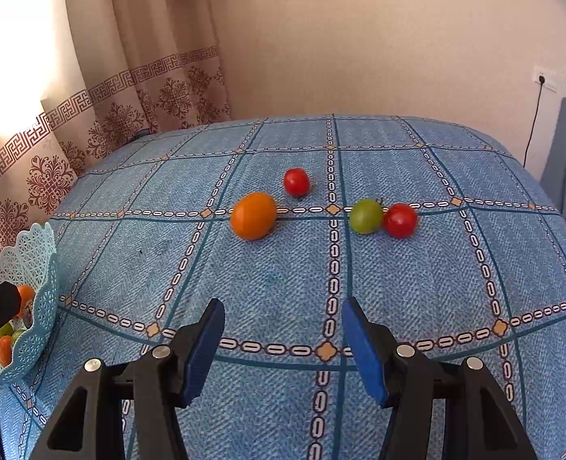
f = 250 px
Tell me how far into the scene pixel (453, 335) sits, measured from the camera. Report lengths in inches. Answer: The camera is 4.8 in from pixel (453, 335).
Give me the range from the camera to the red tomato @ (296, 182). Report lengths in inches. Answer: It's 8.9 in away.
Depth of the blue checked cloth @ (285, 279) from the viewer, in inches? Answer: It's about 7.0 in away.
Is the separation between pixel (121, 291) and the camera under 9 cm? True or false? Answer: False.
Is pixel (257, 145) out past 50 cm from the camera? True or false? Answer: False.
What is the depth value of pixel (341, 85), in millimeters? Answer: Looks like 862 mm.
